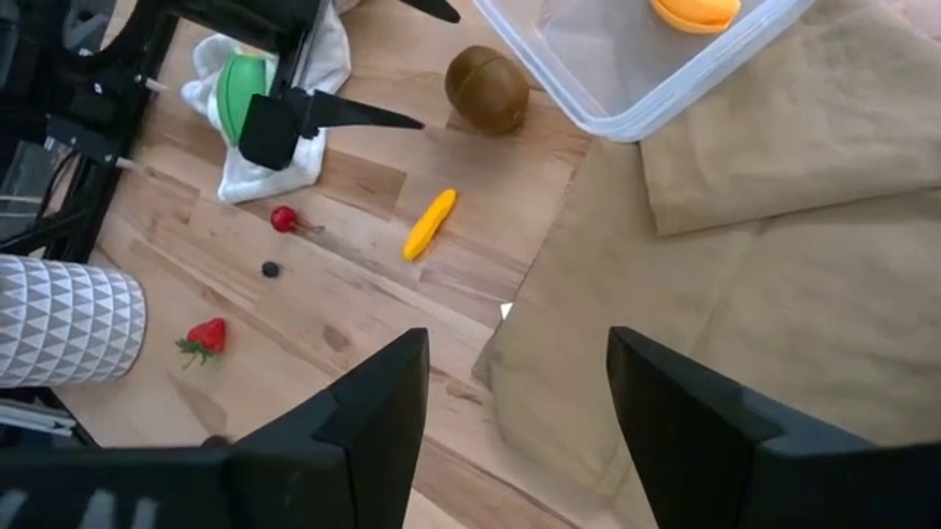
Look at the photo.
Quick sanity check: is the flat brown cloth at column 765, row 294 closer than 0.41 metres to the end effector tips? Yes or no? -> yes
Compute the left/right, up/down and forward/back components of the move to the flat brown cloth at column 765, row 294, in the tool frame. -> right 0.153 metres / down 0.055 metres / forward 0.153 metres
